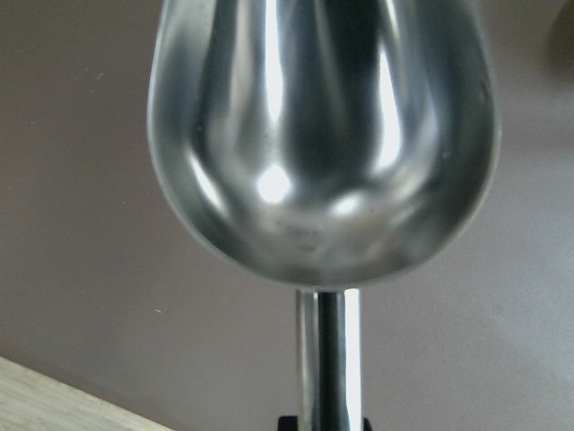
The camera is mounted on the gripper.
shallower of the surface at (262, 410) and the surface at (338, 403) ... the surface at (338, 403)
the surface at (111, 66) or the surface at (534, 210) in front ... the surface at (111, 66)
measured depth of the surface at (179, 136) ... 6 in
